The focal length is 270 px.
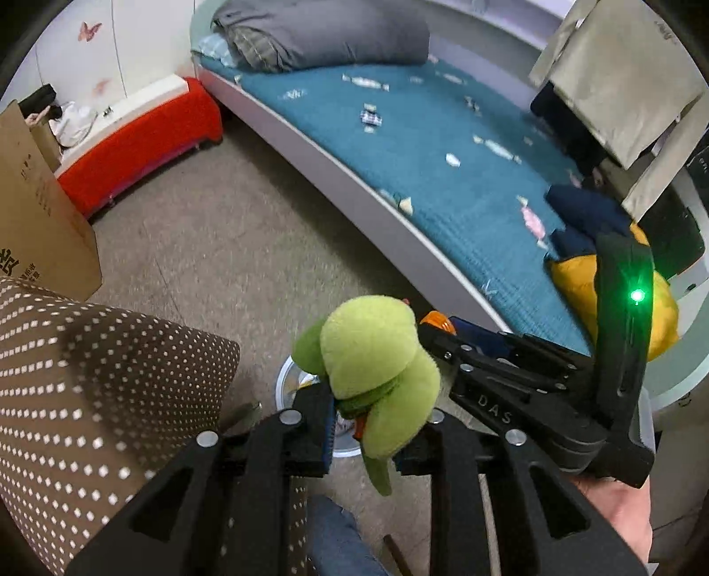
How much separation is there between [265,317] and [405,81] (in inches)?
39.84

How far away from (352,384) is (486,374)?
0.078 metres

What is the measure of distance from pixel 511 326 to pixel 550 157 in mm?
846

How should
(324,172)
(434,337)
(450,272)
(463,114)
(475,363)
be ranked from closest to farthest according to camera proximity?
1. (475,363)
2. (434,337)
3. (450,272)
4. (324,172)
5. (463,114)

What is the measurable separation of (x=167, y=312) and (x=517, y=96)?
5.950 ft

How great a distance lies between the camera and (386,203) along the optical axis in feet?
1.725

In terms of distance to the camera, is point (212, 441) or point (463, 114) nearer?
point (212, 441)

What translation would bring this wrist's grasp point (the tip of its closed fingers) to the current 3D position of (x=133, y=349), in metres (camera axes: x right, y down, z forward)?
(-0.165, 0.005, 0.018)

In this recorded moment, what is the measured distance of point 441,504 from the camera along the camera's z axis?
44 mm

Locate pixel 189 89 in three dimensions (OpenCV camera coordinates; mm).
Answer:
(-704, -870, 730)

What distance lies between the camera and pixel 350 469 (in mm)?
669

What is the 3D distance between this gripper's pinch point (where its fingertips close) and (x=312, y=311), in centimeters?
71.8

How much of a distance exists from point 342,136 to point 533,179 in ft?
1.914

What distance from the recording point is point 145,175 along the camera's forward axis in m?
0.864

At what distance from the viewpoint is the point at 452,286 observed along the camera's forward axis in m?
0.508

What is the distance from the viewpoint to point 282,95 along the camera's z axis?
62.7cm

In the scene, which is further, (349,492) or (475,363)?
(349,492)

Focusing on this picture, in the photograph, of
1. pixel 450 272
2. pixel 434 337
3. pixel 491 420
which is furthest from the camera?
pixel 450 272

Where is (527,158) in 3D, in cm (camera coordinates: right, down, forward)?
(58.5, -46.7, 70.8)

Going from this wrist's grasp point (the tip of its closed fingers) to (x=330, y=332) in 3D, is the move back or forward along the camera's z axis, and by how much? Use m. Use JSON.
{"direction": "back", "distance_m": 0.036}

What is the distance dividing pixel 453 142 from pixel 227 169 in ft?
3.053

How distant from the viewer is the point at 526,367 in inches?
6.51

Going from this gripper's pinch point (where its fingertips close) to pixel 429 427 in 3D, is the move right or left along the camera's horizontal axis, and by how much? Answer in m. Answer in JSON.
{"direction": "right", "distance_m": 0.022}

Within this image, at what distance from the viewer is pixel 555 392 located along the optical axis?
0.105m

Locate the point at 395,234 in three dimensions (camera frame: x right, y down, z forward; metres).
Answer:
(0.081, -0.129, 0.555)

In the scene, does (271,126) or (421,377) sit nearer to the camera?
(421,377)

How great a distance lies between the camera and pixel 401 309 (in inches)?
3.78
